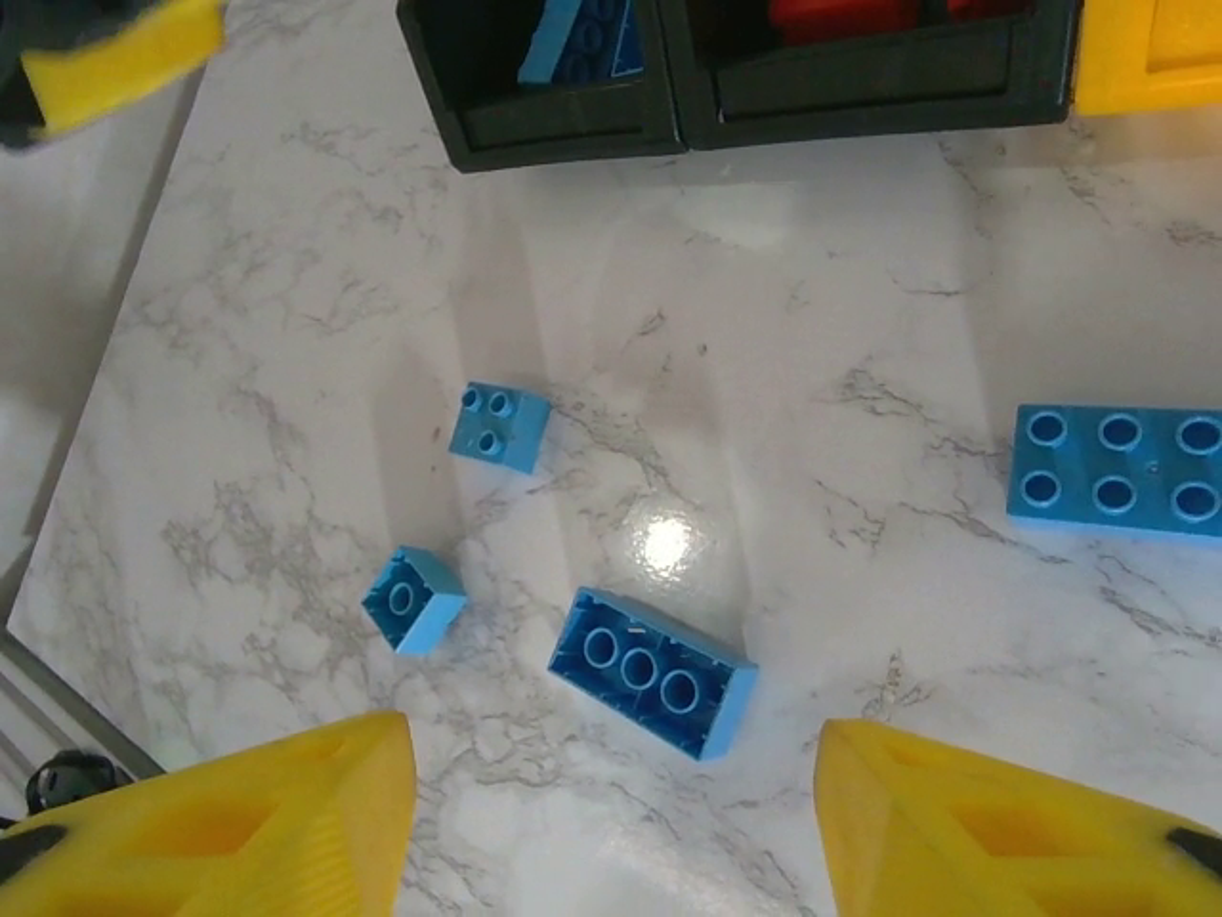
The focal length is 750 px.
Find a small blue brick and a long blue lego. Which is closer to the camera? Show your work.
Small blue brick: pixel (413, 600), depth ≈ 30.1 cm
Long blue lego: pixel (1131, 469), depth ≈ 18.7 cm
Comparison: 18.7 < 30.1
Closer to the camera: long blue lego
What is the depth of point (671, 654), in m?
0.245
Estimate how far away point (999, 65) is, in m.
0.209
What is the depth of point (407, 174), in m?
0.404
